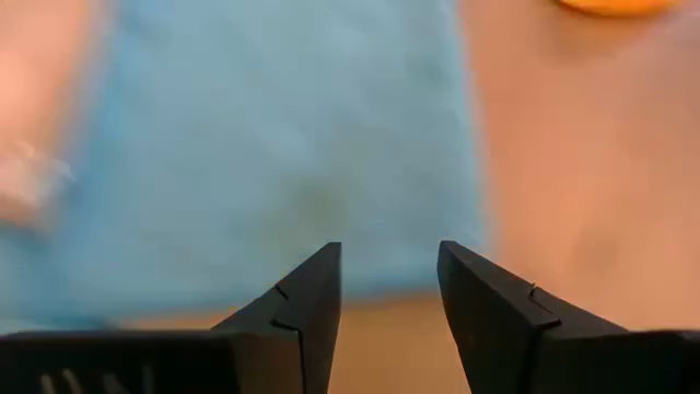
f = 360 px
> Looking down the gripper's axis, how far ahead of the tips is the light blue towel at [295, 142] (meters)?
0.069 meters
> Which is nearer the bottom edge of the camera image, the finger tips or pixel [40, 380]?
pixel [40, 380]
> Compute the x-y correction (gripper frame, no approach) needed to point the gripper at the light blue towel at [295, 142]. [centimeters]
left 3.7 centimeters and up 2.4 centimeters
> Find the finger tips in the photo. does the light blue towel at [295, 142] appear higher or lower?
higher
